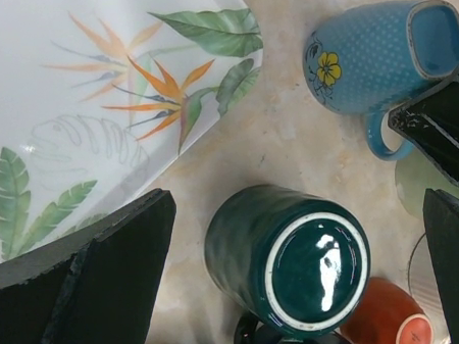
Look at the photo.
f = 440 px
Question: How far is it, along the gripper's heading, from the fingertips to the dark teal mug near 288,253 (centimeters)? Answer in JSON.
Answer: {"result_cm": 3.3}

Question: How far should you strafe to line up with the blue mug near 384,51 (centimeters)? Answer in JSON. Positive means right.
Answer: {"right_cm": 5.6}

Question: Straight-line distance, gripper fingertips to the leaf-print tray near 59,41 (centimeters)? Answer in JSON.
Answer: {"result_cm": 20.4}

Question: what's the side-to-side gap from the fingers to the dark teal mug near 288,253
(in centimeters) Answer in JSON. Use signs: + is right.
Answer: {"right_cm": -0.5}

Question: Along the approach direction, how far must the gripper still advance to reach the blue mug near 384,51 (centimeters)? Answer in JSON.
Answer: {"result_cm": 14.8}

